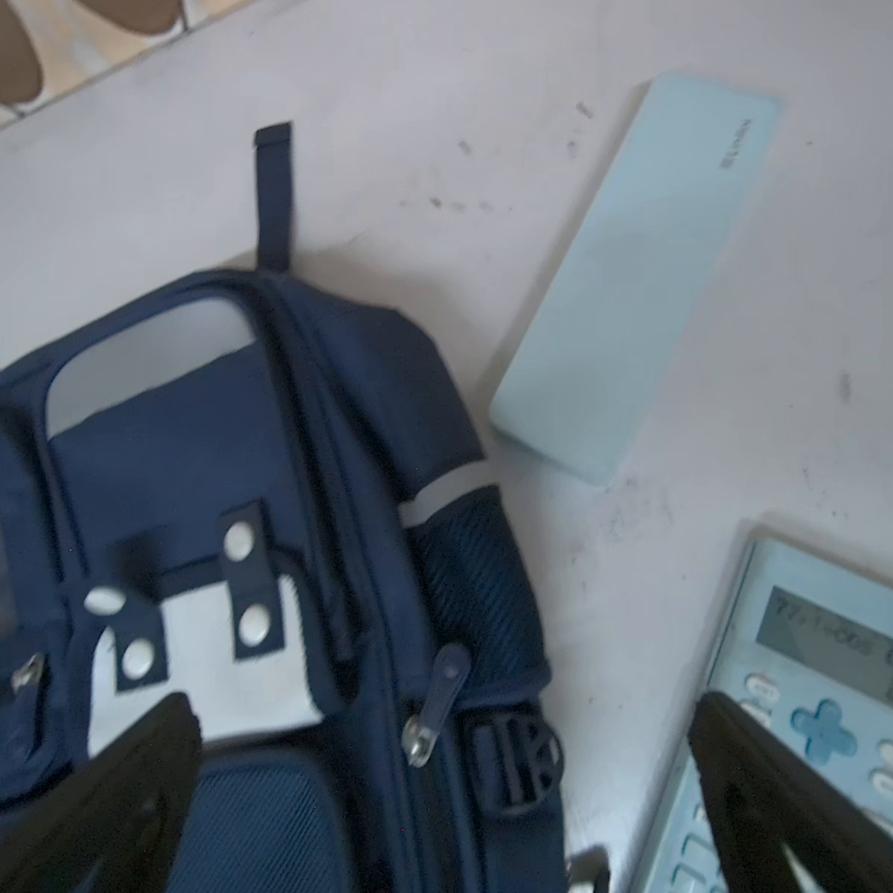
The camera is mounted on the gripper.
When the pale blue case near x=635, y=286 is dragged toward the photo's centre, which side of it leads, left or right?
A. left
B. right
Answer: A
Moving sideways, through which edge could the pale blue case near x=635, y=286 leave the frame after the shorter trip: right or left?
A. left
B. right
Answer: B
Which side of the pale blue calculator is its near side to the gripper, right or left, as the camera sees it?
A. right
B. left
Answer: B
